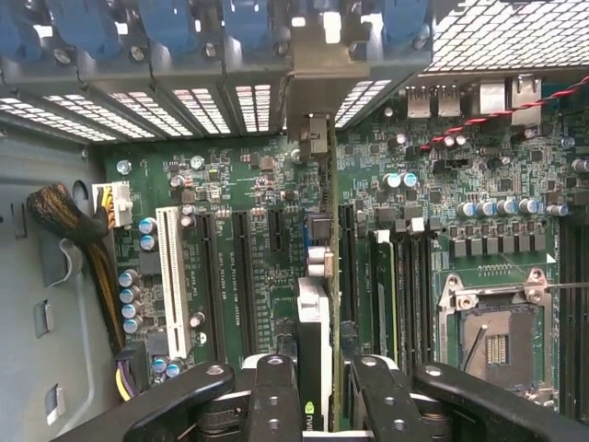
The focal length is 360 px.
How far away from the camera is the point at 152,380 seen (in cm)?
21.2

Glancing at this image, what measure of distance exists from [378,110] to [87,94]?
15.5cm

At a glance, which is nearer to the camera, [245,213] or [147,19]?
[147,19]

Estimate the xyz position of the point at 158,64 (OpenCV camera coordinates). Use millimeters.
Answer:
(-38, -46, 102)

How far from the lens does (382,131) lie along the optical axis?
217mm

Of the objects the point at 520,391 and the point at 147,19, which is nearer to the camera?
the point at 147,19

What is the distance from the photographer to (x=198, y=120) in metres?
0.162

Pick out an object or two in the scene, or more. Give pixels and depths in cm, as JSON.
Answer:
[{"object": "computer case", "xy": [55, 277], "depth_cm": 16.3}, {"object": "silvery bracket", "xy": [317, 69], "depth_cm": 10.6}, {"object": "gpu", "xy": [316, 314], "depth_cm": 13.1}, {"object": "motherboard", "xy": [230, 190], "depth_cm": 21.4}]

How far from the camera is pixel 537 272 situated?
0.755 feet

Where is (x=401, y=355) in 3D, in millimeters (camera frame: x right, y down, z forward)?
(67, 81, 225)

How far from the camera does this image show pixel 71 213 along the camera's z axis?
144mm

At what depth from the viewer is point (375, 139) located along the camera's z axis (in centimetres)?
21.7

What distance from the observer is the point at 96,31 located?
90mm

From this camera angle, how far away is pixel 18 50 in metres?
0.093

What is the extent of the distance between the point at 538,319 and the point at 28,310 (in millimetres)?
282

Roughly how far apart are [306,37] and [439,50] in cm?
7.8

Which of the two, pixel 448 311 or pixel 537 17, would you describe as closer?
pixel 537 17

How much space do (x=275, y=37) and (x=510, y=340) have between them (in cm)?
23.1
